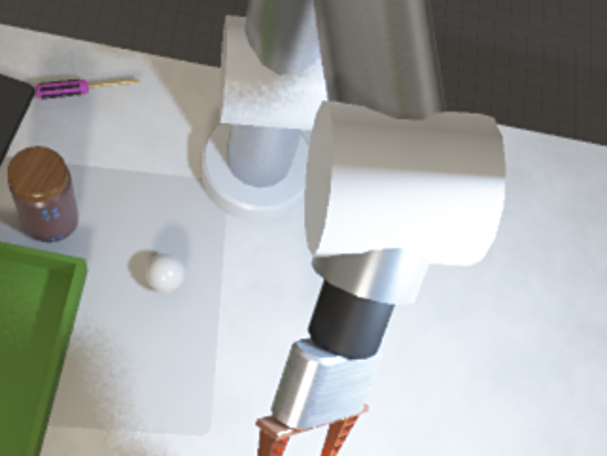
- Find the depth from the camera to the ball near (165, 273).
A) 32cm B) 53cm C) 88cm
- C)
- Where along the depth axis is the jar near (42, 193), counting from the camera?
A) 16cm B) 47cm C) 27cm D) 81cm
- D)
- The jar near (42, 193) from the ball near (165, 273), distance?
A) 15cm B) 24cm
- A)
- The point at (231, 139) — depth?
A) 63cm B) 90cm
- B)
